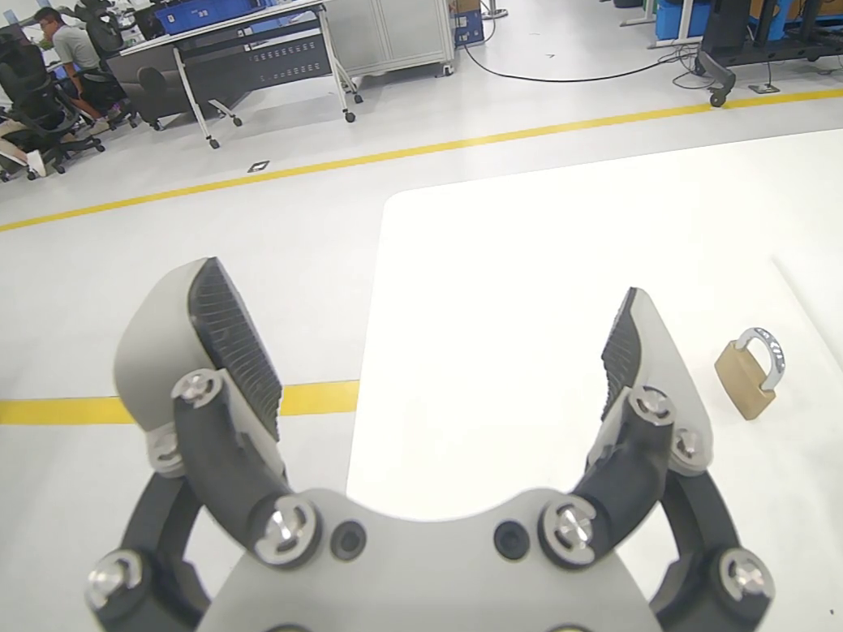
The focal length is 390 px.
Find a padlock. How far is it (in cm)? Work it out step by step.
Pixel: (750, 371)
Edge pixels: (732, 341), (774, 398)
Span in pixels = √((774 − 732)² + (398 − 341)²) = 71 px
Real span ≈ 4.3 cm
Distance from the camera = focal length × real span ÷ span in pixels = 390 × 4.3 ÷ 71 = 23.6 cm
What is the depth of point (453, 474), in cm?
26.9
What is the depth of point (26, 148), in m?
3.13
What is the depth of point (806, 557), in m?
0.20
